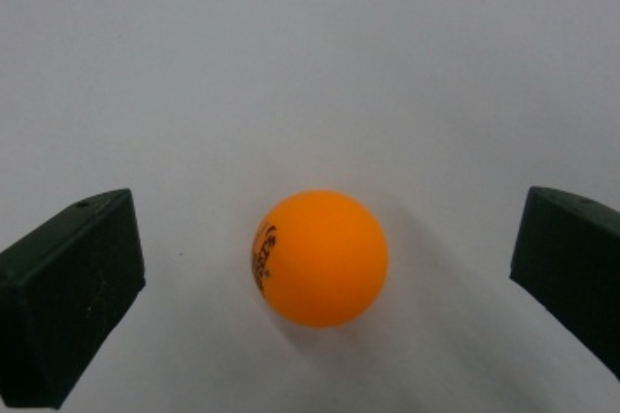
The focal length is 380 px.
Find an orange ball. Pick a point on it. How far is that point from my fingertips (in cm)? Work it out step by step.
Where the fingertips would meet: at (329, 230), depth ≈ 11.2 cm
Orange ball: at (320, 259), depth ≈ 10.0 cm
Ahead = object depth − fingertip depth = 10.0 − 11.2 = -1.2 cm
Right of the fingertips ≈ -0.3 cm
Down from the fingertips ≈ 0.7 cm
Distance = √(ahead² + right² + down²) = √((-1.2)² + (-0.3)² + 0.7²) = 1.4 cm
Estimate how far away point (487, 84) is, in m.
0.147
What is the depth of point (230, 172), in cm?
14.6
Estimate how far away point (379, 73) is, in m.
0.152
